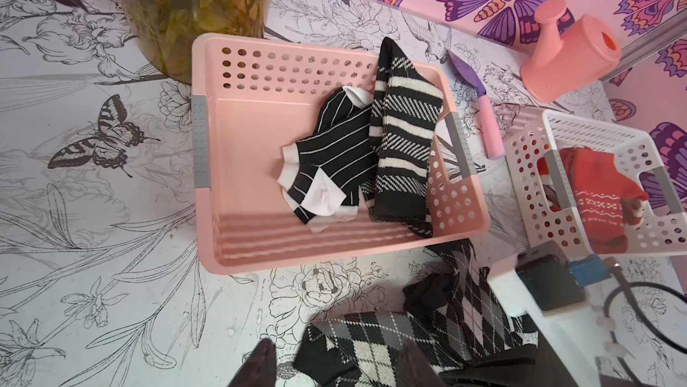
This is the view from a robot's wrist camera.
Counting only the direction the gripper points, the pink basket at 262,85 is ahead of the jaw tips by twenty-eight centimetres.
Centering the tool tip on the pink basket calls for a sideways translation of nine centimetres to the left.
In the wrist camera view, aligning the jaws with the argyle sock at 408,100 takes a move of eight centimetres to the right and four centimetres up.
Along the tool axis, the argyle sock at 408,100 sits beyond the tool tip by twenty-nine centimetres.
